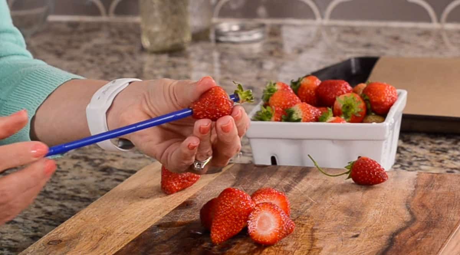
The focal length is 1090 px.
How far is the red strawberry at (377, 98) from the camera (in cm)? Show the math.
Opposite edges: (361, 96), (397, 96)
Real size ≈ 4.0 cm
Size in pixels = 397 − 361 = 36 px
Distance = focal length × real size ÷ size in pixels = 1090 × 4.0 ÷ 36 = 121.1 cm
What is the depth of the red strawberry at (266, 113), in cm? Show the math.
Opposite edges: (255, 113), (284, 114)
Real size ≈ 3.2 cm
Size in pixels = √((284 − 255)² + (114 − 113)²) = 29 px
Distance = focal length × real size ÷ size in pixels = 1090 × 3.2 ÷ 29 = 120.3 cm
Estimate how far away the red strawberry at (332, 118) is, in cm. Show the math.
Opposite edges: (318, 120), (346, 122)
Real size ≈ 3.1 cm
Size in pixels = √((346 − 318)² + (122 − 120)²) = 28 px
Distance = focal length × real size ÷ size in pixels = 1090 × 3.1 ÷ 28 = 120.7 cm
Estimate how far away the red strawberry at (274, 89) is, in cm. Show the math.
Opposite edges: (261, 98), (290, 86)
Real size ≈ 3.5 cm
Size in pixels = √((290 − 261)² + (98 − 86)²) = 31 px
Distance = focal length × real size ÷ size in pixels = 1090 × 3.5 ÷ 31 = 123.1 cm
